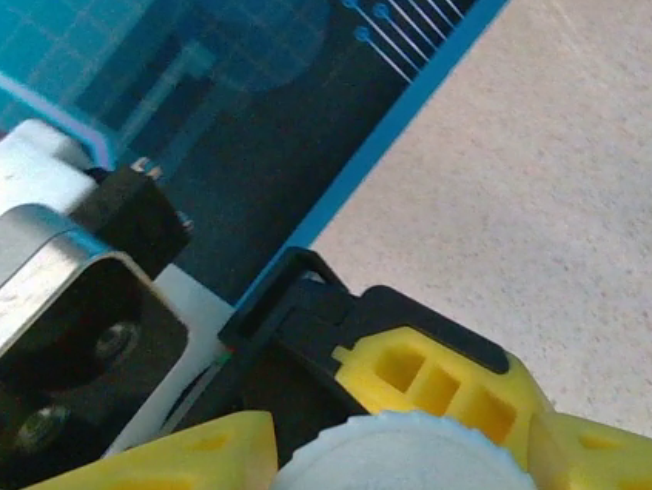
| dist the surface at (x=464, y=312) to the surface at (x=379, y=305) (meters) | 0.375 |
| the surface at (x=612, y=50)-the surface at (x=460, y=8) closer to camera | surface at (x=612, y=50) |
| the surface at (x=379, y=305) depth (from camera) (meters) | 0.146 |
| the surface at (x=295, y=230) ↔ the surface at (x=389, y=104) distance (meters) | 0.209 |
